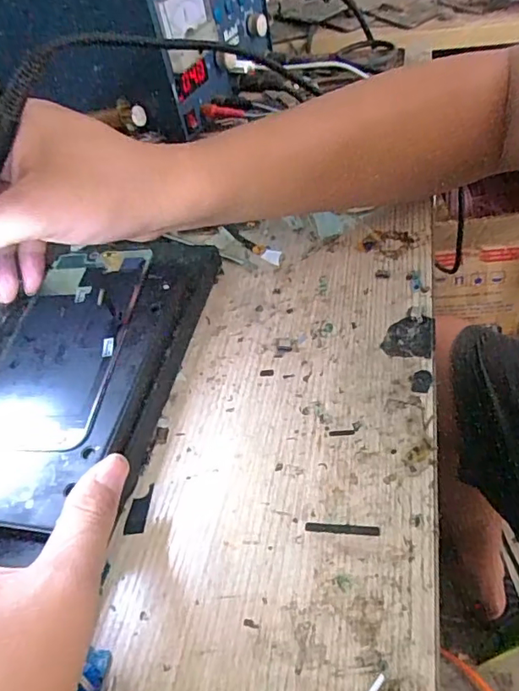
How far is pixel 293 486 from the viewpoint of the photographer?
278 millimetres

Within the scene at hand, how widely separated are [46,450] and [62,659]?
11.1 cm

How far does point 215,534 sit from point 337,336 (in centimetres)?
14.2

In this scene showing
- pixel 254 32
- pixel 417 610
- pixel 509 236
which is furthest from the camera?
pixel 509 236

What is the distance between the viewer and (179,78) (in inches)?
18.49

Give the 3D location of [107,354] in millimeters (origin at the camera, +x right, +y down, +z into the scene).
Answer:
(-87, 5, 308)

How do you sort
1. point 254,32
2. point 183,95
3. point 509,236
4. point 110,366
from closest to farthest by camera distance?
point 110,366 < point 183,95 < point 254,32 < point 509,236

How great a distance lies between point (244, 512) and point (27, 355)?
0.522 ft

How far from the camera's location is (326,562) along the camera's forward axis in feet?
0.821

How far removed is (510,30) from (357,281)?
491 mm

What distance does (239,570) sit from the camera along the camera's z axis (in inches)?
10.07

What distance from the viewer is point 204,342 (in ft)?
1.164

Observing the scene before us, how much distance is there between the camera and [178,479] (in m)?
0.293

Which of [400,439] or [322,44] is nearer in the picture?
[400,439]

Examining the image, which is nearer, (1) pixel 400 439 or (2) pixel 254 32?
(1) pixel 400 439

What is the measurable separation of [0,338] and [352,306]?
0.224 meters

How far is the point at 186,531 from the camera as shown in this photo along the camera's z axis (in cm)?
27.3

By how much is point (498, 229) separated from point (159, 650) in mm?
877

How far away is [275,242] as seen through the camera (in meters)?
0.408

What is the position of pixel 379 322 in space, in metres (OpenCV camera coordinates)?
(0.079, -0.015, 0.337)

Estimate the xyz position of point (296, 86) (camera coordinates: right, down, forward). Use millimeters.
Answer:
(39, -264, 534)

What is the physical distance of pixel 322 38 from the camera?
2.224 ft

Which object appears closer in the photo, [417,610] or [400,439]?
[417,610]
